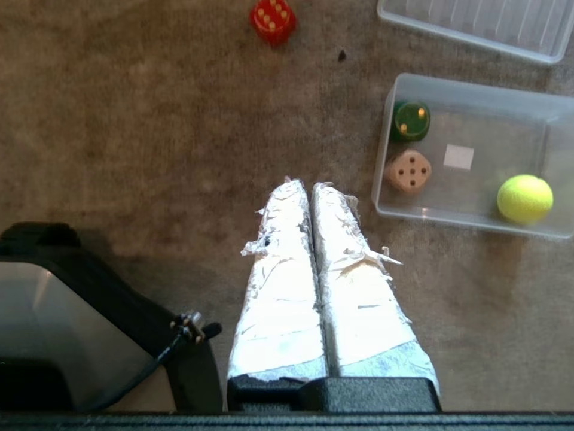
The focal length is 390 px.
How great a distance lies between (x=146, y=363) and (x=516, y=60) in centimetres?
62.7

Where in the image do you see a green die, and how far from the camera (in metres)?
[411, 120], 0.519 metres

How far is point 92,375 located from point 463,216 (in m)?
0.526

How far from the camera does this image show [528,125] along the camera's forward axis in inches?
22.65

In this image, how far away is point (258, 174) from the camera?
0.577 metres

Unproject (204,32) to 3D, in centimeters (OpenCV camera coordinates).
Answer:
(-12.1, -26.8, 55.8)

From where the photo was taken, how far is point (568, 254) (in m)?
0.597

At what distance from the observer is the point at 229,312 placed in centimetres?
59.8

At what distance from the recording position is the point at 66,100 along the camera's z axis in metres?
0.564

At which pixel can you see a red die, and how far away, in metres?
(272, 19), 0.514 metres

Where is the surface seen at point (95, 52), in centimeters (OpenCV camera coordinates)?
(-28.4, -24.0, 55.8)

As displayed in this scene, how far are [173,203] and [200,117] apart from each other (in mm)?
135

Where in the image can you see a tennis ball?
(525, 198)

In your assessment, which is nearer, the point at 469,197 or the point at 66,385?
the point at 66,385

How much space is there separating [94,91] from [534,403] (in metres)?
0.840

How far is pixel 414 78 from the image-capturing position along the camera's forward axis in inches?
19.50

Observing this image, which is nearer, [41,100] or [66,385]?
[66,385]

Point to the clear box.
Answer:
(488, 89)

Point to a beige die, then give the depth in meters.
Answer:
[408,171], 0.528 meters

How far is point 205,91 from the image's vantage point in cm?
56.5

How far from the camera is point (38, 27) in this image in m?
0.553
